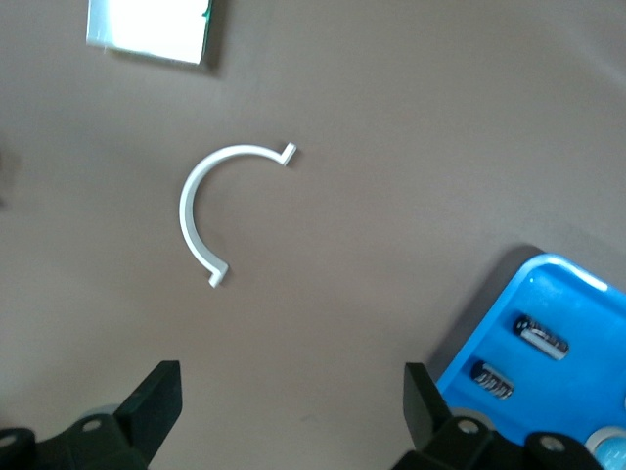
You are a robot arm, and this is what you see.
> Looking at this photo, what's the depth of the surface at (105,420) in cm?
The depth is 10.8 centimeters.
> Distance from the surface at (564,437) to the surface at (526,96) in cm?
44.6 centimeters or so.
> Depth of the surface at (392,44) from the viewer in cm?
43.6 centimeters.
> Tell me if the surface at (564,437) is farther away than the surface at (526,96). Yes or no?
No
